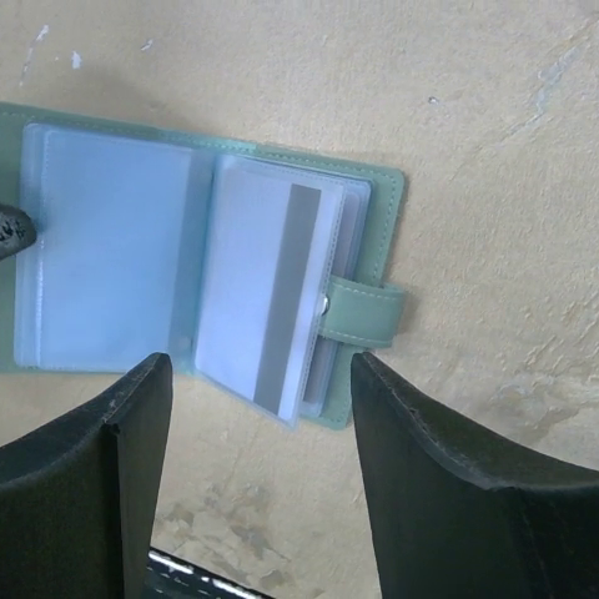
Q1. Still short of the card holder @ x=210, y=233 after the jaws advance 6 cm straight ahead? (Y/N)
A1. Y.

Q2. need to line the fingers up with the card holder @ x=210, y=233, which way, left or right? Answer in a sentence.
A2. Relative to my fingers, the card holder @ x=210, y=233 is on my left.

